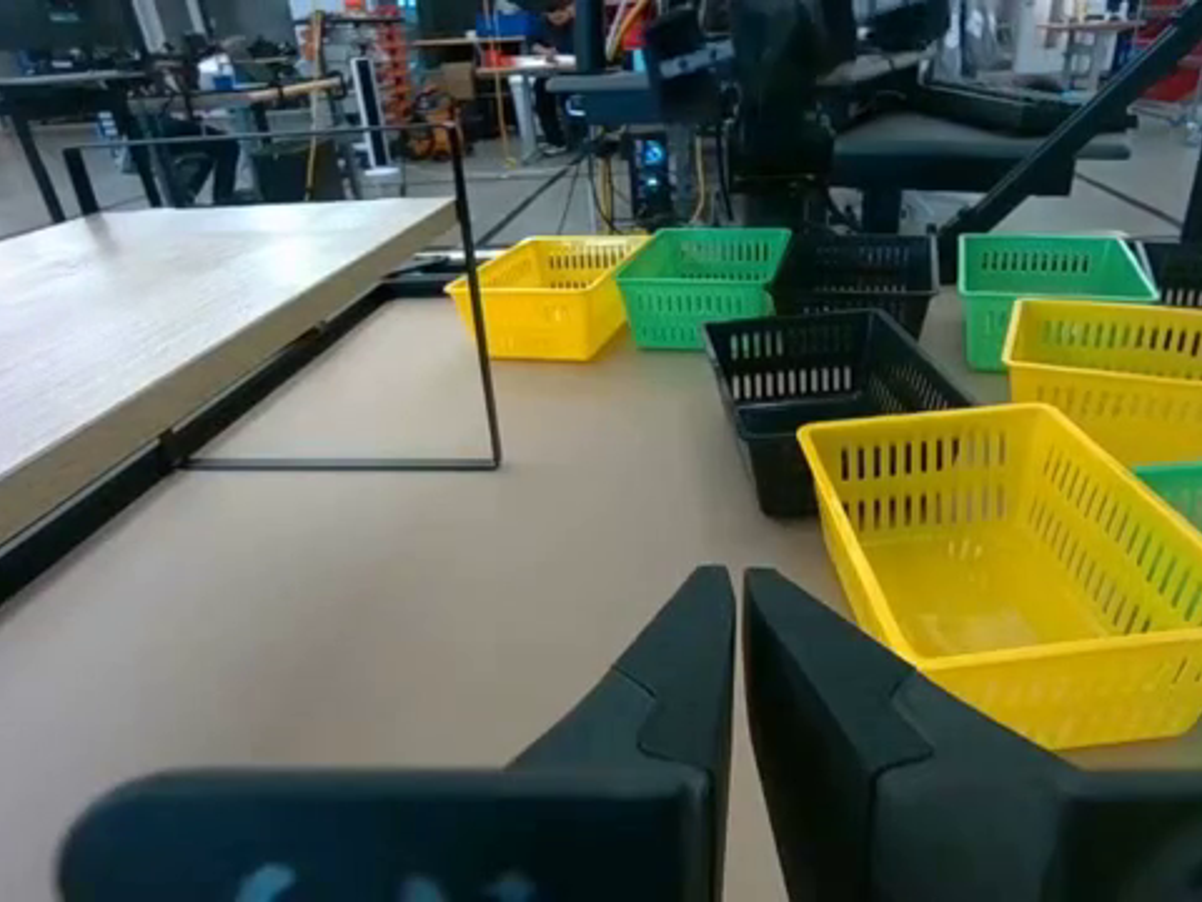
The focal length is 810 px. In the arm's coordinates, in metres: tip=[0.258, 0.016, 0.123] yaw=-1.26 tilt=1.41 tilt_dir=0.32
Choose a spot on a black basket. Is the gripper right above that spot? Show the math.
Black basket: pixel (815, 367)
Going straight down, the gripper lands: below the picture
Gap right in the picture: about 0.074 m
Gap up in the picture: about 0.363 m
Picture right, in the arm's axes = (cos(yaw), sin(yaw)) = (cos(-1.26), sin(-1.26)) = (0.306, -0.952)
Picture up, in the arm's axes = (-sin(yaw), cos(yaw)) = (0.952, 0.306)
Move = gap right * picture right + gap up * picture up = 0.074 * (0.306, -0.952) + 0.363 * (0.952, 0.306) = (0.368, 0.041) m
New position = tip + move = (0.258, 0.016) + (0.368, 0.041) = (0.626, 0.057) m
Length of the move = sqrt(0.368^2 + 0.041^2) = 0.370 m
Lined up (within 0.02 m)? 0.370 >= 0.02, so no
